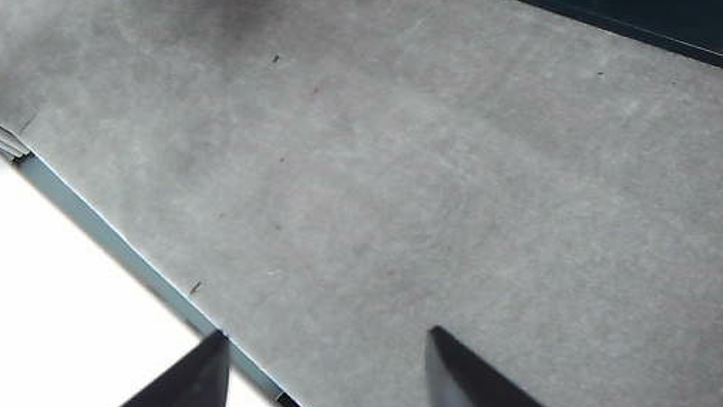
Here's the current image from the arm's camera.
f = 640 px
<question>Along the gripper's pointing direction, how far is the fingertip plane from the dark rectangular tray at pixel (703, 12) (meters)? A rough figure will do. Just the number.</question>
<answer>0.22</answer>
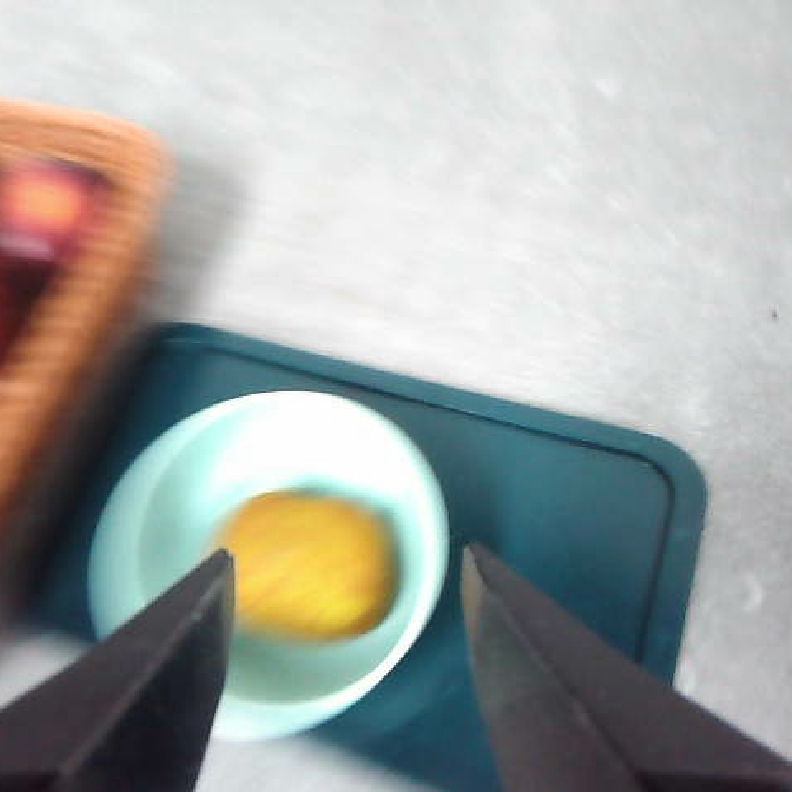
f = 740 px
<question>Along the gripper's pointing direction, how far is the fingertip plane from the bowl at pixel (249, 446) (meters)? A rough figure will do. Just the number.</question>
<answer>0.18</answer>
